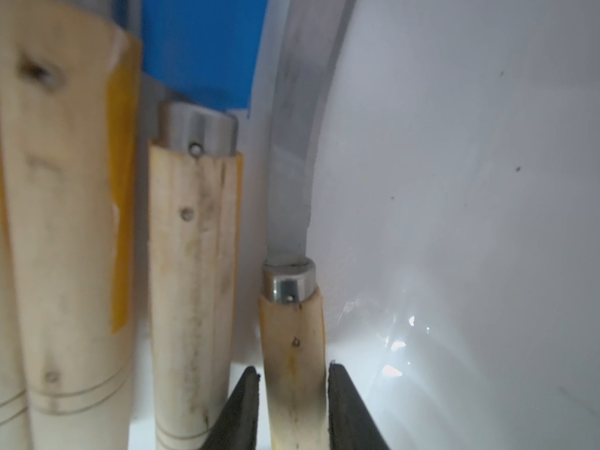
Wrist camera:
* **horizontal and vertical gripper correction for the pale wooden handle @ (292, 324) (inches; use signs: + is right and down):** +0, -1
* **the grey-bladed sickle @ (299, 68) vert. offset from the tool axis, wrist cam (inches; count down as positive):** -4
